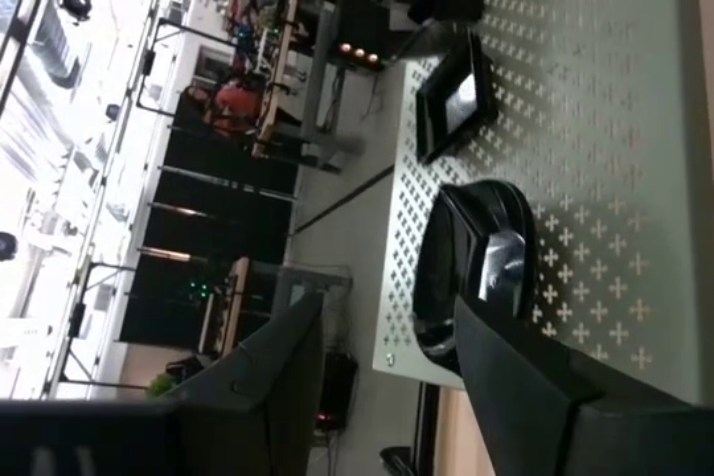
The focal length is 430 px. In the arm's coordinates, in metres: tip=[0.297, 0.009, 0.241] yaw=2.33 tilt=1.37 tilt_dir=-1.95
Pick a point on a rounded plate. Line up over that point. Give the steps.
Rounded plate: at (474, 279)
Spot straight below the gripper: (643, 384)
Gap right in the picture ≈ -0.038 m
Gap up in the picture ≈ 0.061 m
Picture right, in the arm's axes = (cos(yaw), sin(yaw)) = (cos(2.33), sin(2.33)) = (-0.688, 0.725)
Picture up, in the arm's axes = (-sin(yaw), cos(yaw)) = (-0.725, -0.688)
Move = gap right × picture right + gap up × picture up = -0.038 × (-0.688, 0.725) + 0.061 × (-0.725, -0.688) = (-0.018, -0.070) m
New position = tip + move = (0.297, 0.009) + (-0.018, -0.070) = (0.279, -0.061) m
Distance to move = √((-0.018)² + (-0.070)²) = 0.072 m
Lined up before the move (within 0.02 m)? 0.072 ≥ 0.02, so no
